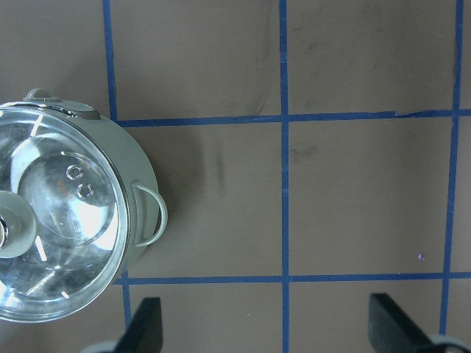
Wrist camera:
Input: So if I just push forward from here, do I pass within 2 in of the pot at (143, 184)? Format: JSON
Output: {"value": false}
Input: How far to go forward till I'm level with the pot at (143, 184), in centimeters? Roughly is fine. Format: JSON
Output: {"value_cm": 23}
